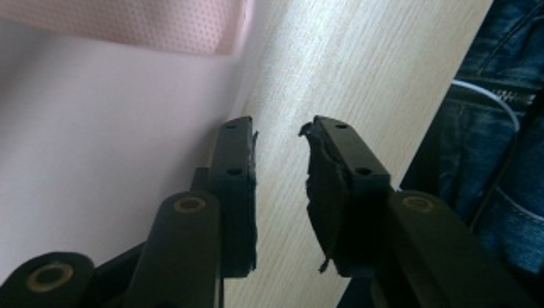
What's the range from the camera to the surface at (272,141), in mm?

159

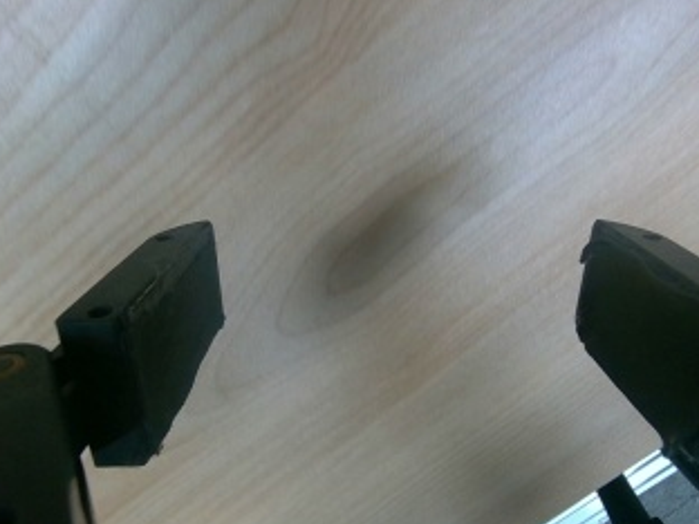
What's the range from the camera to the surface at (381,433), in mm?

172

